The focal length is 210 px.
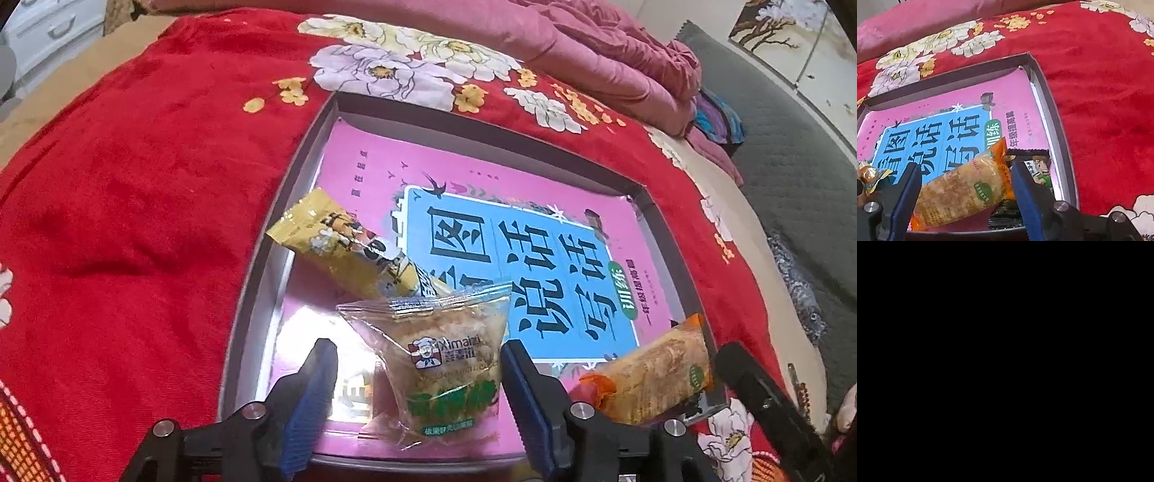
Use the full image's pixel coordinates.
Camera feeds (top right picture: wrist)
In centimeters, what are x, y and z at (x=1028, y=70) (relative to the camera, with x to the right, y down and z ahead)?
(3.2, -6.9, 27.7)

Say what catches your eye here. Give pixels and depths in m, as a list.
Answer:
- cracker pack (964, 187): 0.140 m

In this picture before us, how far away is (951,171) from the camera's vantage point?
14.6 cm

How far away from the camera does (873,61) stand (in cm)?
51.6

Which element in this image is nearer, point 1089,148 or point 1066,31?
point 1089,148

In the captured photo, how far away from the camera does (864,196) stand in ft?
0.56

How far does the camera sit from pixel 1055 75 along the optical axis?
0.27 metres

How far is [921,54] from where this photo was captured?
1.469 feet

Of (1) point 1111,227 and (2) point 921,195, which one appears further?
(2) point 921,195

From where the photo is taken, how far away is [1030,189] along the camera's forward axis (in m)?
0.09

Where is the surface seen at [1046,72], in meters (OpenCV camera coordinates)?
(0.058, -0.064, 0.273)

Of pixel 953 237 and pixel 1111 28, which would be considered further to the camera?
pixel 1111 28

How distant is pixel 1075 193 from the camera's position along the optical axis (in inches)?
5.04

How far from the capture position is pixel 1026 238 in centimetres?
14.2

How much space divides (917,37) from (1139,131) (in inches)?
23.37

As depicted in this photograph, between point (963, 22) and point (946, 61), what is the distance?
0.26 meters

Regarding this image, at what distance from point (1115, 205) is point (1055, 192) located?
5.3 centimetres

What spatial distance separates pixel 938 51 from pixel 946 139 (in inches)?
10.83
